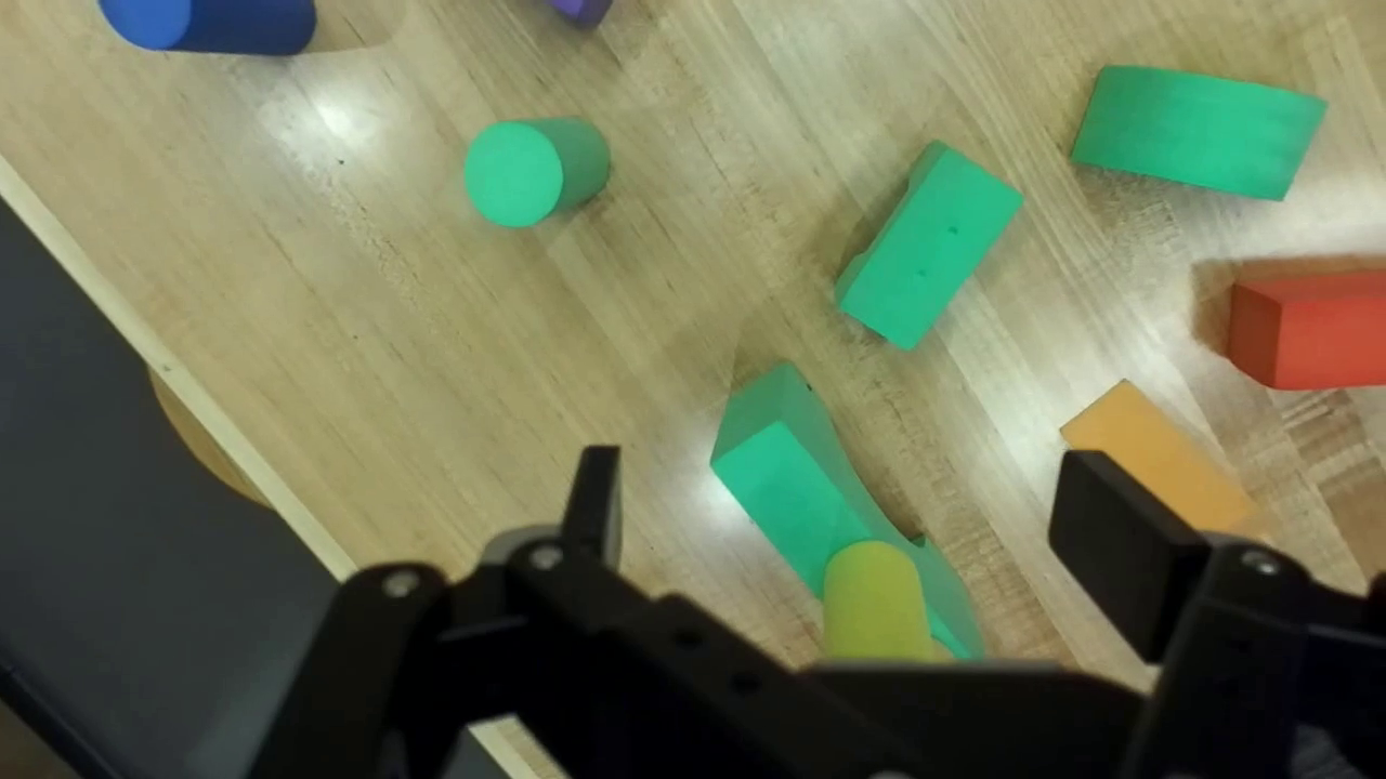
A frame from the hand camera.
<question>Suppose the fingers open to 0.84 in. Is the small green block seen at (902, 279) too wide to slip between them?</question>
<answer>yep</answer>
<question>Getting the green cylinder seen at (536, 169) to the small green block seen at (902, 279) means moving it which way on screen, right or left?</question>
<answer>right</answer>
